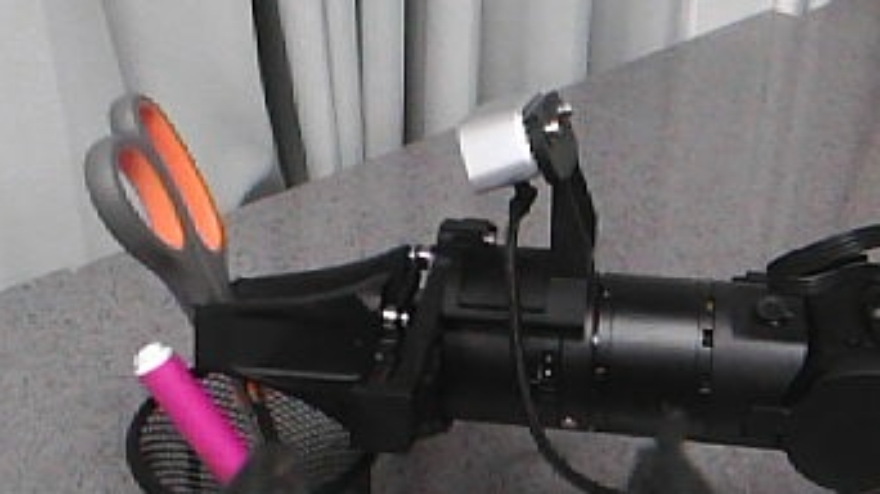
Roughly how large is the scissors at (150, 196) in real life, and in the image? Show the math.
True span ≈ 7.1 cm
Edges: (108, 111), (204, 302)
Span in the image = sqrt((204 - 108)^2 + (302 - 111)^2) = 214 px
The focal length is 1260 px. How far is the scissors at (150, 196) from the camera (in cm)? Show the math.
Depth = focal length * true span / span in the image = 1260 * 7.1 / 214 = 41.8 cm
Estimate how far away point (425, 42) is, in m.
0.883
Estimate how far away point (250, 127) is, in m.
0.807
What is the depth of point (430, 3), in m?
0.867
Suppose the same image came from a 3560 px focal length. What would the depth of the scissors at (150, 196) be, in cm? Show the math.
Depth = focal length * true span / span in the image = 3560 * 7.1 / 214 = 118.1 cm
